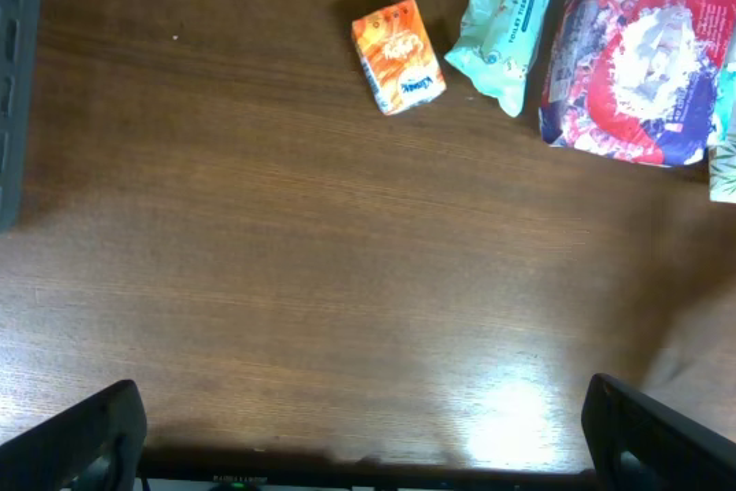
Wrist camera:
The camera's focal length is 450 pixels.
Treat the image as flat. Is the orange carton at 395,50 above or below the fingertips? The orange carton at 395,50 appears above the fingertips in the image.
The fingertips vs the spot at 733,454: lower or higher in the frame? The fingertips are higher in the frame.
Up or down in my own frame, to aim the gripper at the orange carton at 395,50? You'd move up.
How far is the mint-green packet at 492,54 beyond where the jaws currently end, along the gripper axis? 30.0 centimeters.
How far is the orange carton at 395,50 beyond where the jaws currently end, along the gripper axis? 30.7 centimeters.
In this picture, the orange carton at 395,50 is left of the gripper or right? Easy: right.
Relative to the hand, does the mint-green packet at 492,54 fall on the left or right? The answer is right.
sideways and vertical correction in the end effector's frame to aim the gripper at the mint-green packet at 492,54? Shift 9.7 centimeters right and 5.4 centimeters up.
